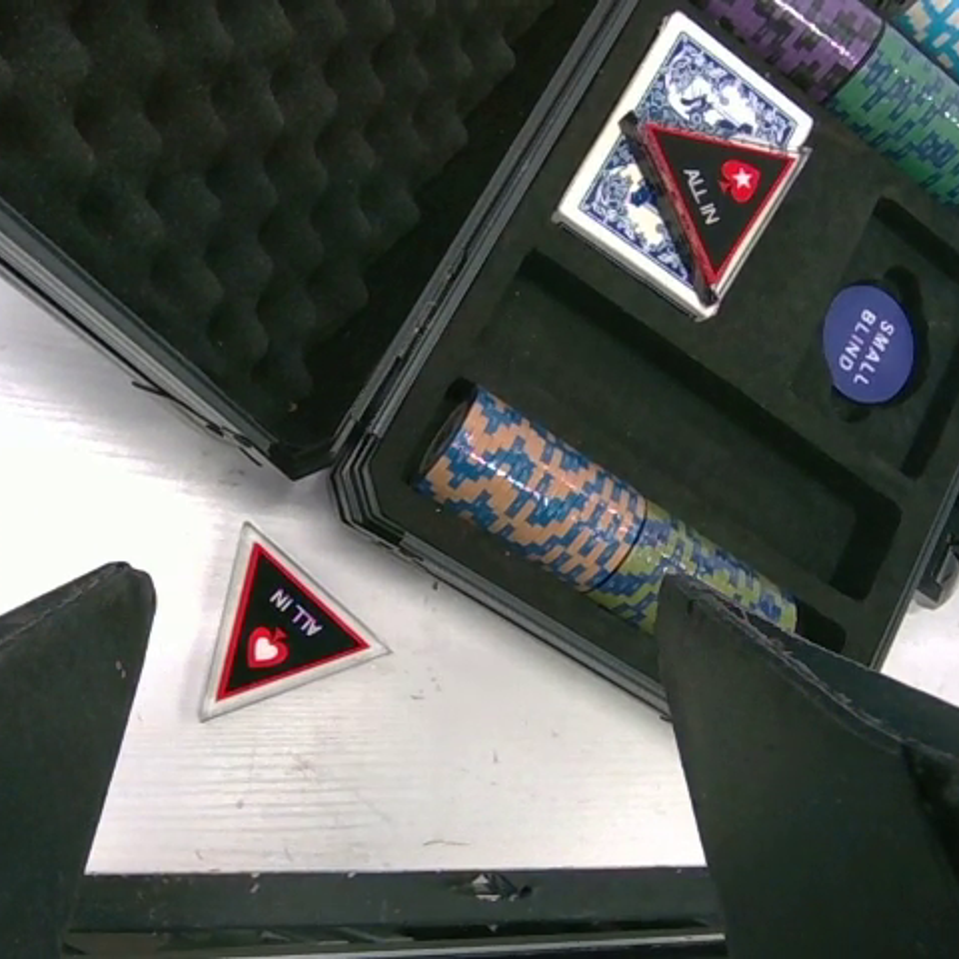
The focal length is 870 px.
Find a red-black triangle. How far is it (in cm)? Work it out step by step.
Position in the image: (288, 638)
Edge pixels: (216, 697), (314, 591)
Span in pixels = √((314 − 216)² + (697 − 591)²) = 144 px
Actual span ≈ 5.0 cm
Distance = focal length × actual span ÷ span in pixels = 870 × 5.0 ÷ 144 = 30.2 cm
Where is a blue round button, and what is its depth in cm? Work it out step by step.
Position in the image: (866, 330)
Edge pixels: (869, 284), (869, 404)
Span in pixels = 404 − 284 = 120 px
Actual span ≈ 4.9 cm
Distance = focal length × actual span ÷ span in pixels = 870 × 4.9 ÷ 120 = 35.5 cm
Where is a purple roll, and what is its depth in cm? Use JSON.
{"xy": [812, 38], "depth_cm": 30.8}
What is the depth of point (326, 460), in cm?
26.2
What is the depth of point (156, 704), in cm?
29.8
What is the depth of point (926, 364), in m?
0.346
